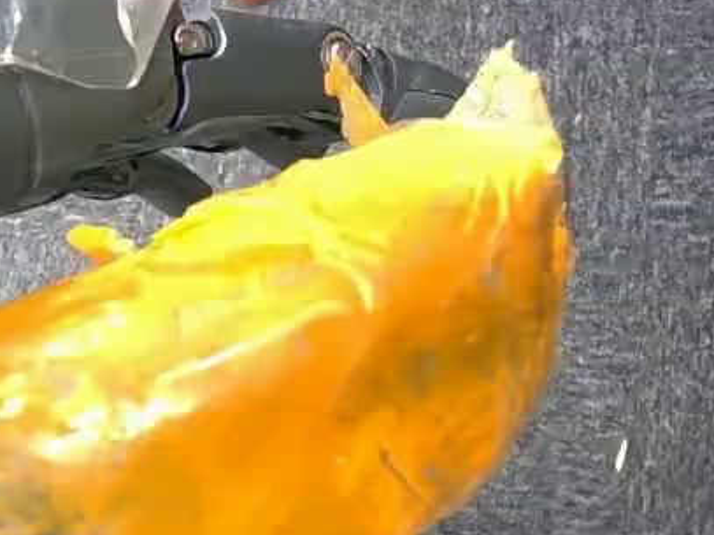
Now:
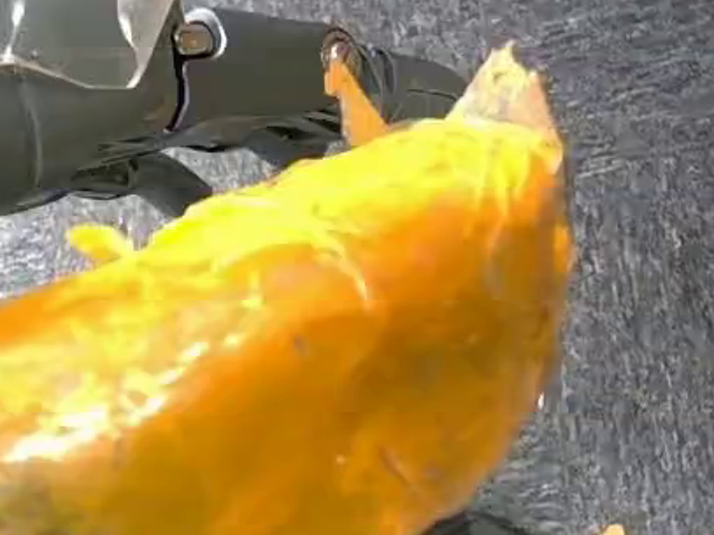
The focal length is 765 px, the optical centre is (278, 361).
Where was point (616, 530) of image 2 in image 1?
out of view
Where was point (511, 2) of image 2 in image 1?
[693, 35]
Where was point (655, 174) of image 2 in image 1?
out of view
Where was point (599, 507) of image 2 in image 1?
out of view
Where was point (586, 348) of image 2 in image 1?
[682, 422]
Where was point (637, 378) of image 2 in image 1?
out of view
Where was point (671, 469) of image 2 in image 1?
out of view
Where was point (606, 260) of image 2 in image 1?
out of view
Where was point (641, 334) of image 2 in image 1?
out of view
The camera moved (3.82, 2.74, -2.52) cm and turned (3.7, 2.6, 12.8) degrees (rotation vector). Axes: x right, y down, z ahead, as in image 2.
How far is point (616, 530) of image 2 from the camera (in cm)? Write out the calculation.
In image 1: out of view, so can't triangulate
Depth by eye ≈ 57.9 cm
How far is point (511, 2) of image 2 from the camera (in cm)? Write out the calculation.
In image 1: (693, 35)
Lens distortion: small
Corrected for the turn = (693, 35) rotated by (-3.7, -2.6, -12.8) degrees = (566, 22)
Disparity in x = 566 - 511 = 55 px
Pixels from centre = 566 - 278 = 288 px
Depth = (focal length × move right - pixels from centre × move ahead) / disparity = (765 × 3.82 - 288 × (-2.52)) / 55 = (2922.3 - (-725.76)) / 55 = 3648.06 / 55 = 66.3 cm
